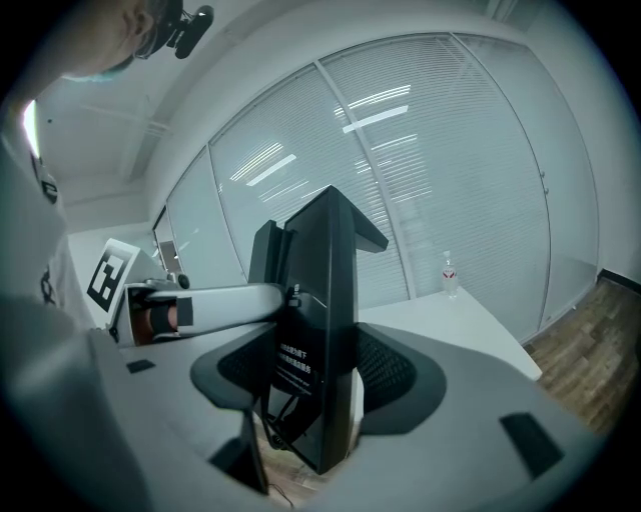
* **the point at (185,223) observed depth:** 50.4 inches
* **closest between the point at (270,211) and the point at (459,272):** The point at (459,272)
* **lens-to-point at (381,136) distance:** 25.1 inches
